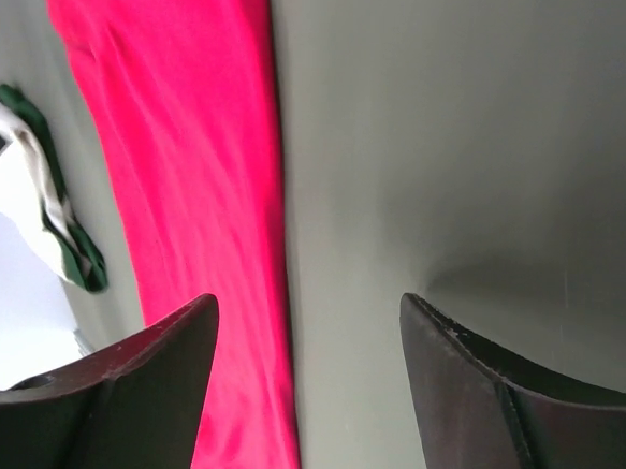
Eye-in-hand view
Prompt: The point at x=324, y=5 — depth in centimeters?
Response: approximately 13.7 cm

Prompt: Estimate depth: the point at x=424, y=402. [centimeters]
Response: approximately 11.5 cm

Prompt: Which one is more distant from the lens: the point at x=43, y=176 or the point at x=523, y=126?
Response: the point at x=43, y=176

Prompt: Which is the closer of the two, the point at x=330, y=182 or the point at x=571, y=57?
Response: the point at x=571, y=57

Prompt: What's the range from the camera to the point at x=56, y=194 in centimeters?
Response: approximately 45.0 cm

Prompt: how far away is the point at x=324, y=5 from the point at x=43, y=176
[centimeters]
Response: approximately 41.1 cm

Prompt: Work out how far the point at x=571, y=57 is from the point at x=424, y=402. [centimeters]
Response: approximately 9.3 cm

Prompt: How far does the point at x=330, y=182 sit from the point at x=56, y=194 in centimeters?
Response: approximately 40.1 cm

